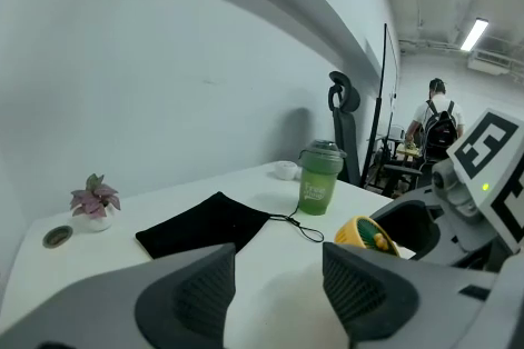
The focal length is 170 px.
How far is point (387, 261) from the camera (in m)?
0.06
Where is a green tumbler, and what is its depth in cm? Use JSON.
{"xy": [320, 159], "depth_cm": 30.6}
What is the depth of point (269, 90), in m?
0.66
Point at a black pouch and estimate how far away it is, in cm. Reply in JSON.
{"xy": [219, 220], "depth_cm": 28.7}
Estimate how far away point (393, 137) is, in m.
2.60
